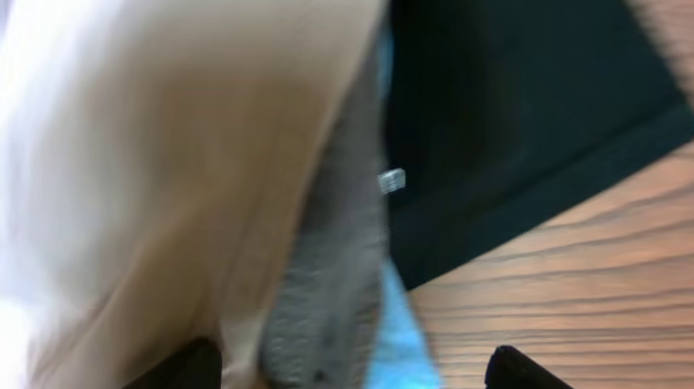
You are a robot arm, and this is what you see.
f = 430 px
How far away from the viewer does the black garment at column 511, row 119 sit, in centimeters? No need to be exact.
about 15cm
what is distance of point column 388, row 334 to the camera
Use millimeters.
about 153mm
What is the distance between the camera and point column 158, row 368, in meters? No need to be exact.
about 0.08m
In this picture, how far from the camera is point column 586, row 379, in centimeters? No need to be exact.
about 17cm
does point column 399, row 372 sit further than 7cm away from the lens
yes
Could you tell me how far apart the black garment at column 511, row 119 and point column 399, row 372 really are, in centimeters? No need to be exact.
about 10cm
